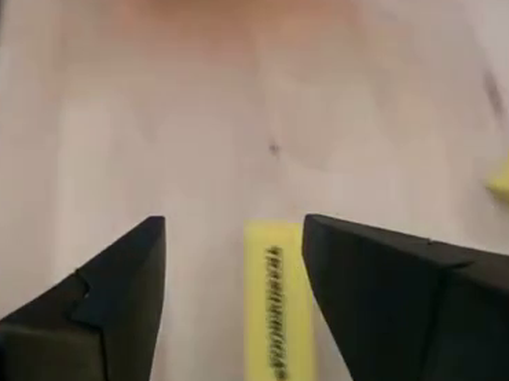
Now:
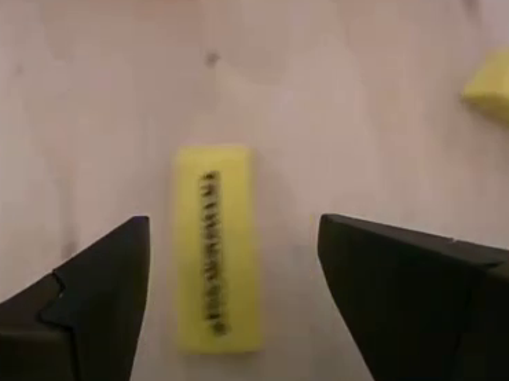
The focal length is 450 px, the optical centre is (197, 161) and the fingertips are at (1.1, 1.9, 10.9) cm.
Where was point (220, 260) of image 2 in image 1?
[282, 320]
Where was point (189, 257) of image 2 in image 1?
[257, 316]
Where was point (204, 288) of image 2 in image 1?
[269, 341]
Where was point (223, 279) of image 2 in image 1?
[284, 336]
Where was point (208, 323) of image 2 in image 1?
[272, 370]
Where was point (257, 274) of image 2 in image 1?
[310, 331]
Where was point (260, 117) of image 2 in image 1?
[314, 198]
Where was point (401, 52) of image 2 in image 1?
[434, 146]
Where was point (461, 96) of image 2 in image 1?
[487, 188]
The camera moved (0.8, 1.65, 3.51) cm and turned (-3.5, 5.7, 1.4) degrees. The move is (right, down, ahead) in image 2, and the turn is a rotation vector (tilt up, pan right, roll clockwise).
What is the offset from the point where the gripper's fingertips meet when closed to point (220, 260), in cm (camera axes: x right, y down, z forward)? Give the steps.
In image 1: (282, 320)
Lens distortion: small
With the camera's turn undone = (282, 320) rotated by (3.5, -5.7, -1.4) degrees = (239, 286)
Parallax in y = 286 − 260 = 26 px
Pixels from centre = 286 − 161 = 125 px
Depth = (focal length × move down − pixels from centre × move ahead) ÷ parallax = (450 × 1.65 − 125 × 3.51) ÷ 26 = (742.5 − 438.75) ÷ 26 = 303.75 ÷ 26 = 11.7 cm
Right of the camera = (x − centre x) × depth ÷ focal length = (220 − 197) × 11.7 ÷ 450 = 0.6 cm
Down from the camera = (y − centre y) × depth ÷ focal length = (260 − 161) × 11.7 ÷ 450 = 2.6 cm
From the fingertips = (right, down, depth) − fingertips = (0.6, 2.6, 11.7) − (1.1, 1.9, 10.9) = (-0.5, 0.7, 0.8) cm
Between the fingers? yes
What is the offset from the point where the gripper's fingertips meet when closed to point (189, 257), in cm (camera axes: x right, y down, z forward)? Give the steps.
In image 1: (257, 316)
Lens distortion: small
With the camera's turn undone = (257, 316) rotated by (3.5, -5.7, -1.4) degrees = (215, 284)
Parallax in y = 284 − 257 = 27 px
Pixels from centre = 284 − 161 = 123 px
Depth = (focal length × move down − pixels from centre × move ahead) ÷ parallax = (450 × 1.65 − 123 × 3.51) ÷ 27 = (742.5 − 431.73) ÷ 27 = 310.77 ÷ 27 = 11.5 cm
Right of the camera = (x − centre x) × depth ÷ focal length = (189 − 197) × 11.5 ÷ 450 = -0.2 cm
Down from the camera = (y − centre y) × depth ÷ focal length = (257 − 161) × 11.5 ÷ 450 = 2.5 cm
From the fingertips = (right, down, depth) − fingertips = (-0.2, 2.5, 11.5) − (1.1, 1.9, 10.9) = (-1.3, 0.6, 0.6) cm
Between the fingers? yes
